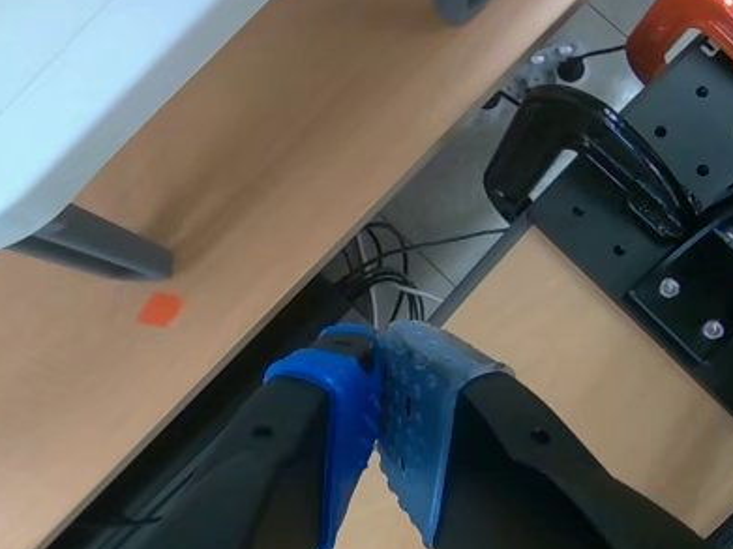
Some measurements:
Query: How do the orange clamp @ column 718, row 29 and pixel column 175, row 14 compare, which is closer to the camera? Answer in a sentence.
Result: Looking at the orange clamp @ column 718, row 29 and pixel column 175, row 14, what sits nearer the lens is pixel column 175, row 14.
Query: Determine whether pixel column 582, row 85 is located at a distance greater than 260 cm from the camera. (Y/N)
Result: N.
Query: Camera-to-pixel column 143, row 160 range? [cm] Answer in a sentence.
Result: As far as I can tell, pixel column 143, row 160 is 45.2 cm from the camera.
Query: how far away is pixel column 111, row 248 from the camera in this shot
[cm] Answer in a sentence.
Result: From the viewpoint of this photo, pixel column 111, row 248 is 34.1 cm away.
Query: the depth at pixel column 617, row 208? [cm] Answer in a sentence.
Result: The distance from the camera to pixel column 617, row 208 is 40.6 cm.
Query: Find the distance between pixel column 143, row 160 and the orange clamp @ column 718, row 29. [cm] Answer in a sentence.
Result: The estimated distance from the orange clamp @ column 718, row 29 to pixel column 143, row 160 is 32.8 cm.
